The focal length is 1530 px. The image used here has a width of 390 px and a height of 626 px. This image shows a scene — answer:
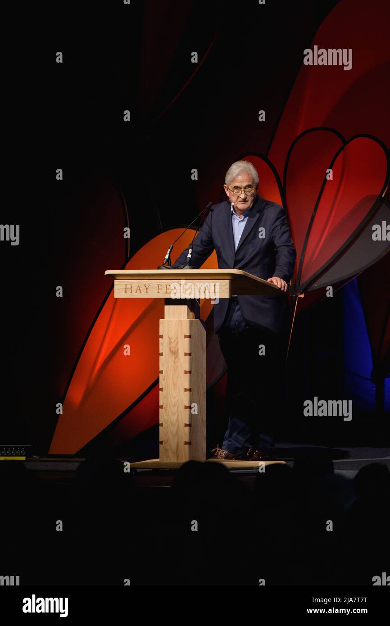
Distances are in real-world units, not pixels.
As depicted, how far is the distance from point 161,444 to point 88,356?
8.10 ft

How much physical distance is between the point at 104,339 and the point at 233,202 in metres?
1.97

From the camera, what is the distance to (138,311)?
883cm

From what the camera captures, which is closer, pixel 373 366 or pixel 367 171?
pixel 367 171

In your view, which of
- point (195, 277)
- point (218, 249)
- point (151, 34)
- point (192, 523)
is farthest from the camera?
point (151, 34)

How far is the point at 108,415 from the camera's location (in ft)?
28.5

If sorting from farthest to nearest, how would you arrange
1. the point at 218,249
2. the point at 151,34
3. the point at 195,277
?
the point at 151,34 → the point at 218,249 → the point at 195,277

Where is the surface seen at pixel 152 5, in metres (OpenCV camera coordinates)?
(-0.24, -1.76, 8.75)

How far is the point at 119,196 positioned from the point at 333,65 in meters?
1.44

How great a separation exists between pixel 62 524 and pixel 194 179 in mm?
4748

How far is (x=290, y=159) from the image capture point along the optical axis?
341 inches

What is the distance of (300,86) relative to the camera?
862 cm

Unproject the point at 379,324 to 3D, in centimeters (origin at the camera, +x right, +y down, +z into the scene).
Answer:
(112, 7, 925)

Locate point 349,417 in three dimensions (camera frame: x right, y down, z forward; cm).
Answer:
(105, 71, 1041)

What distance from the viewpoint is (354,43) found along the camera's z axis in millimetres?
8484

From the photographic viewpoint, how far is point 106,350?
875 cm

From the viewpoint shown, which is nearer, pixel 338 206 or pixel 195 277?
pixel 195 277

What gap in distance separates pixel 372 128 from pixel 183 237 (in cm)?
124

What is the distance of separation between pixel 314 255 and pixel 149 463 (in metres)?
2.62

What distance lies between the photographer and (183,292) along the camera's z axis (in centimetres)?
608

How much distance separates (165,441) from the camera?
627 centimetres

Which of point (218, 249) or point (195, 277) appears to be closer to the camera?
point (195, 277)

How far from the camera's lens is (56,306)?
28.7 ft
